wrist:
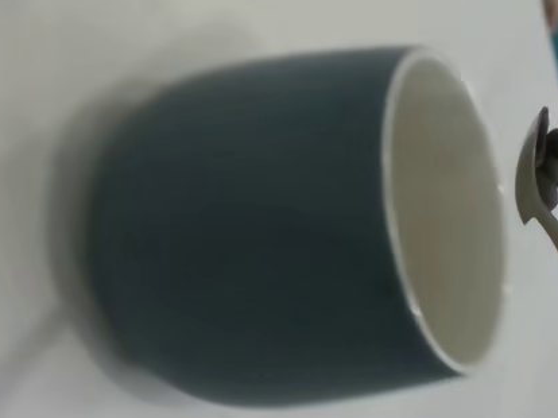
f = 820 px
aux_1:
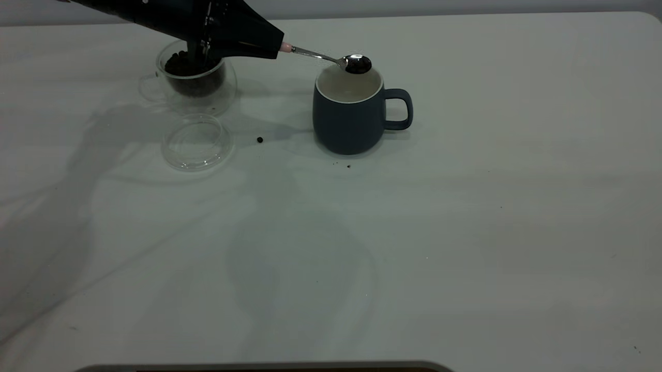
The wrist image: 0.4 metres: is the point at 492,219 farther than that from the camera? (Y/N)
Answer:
N
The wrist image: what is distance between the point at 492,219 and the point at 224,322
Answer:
0.084 metres
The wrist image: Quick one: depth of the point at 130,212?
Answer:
0.205 metres
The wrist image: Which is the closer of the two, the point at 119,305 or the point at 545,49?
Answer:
the point at 119,305
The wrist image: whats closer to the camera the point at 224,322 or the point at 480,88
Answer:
the point at 224,322
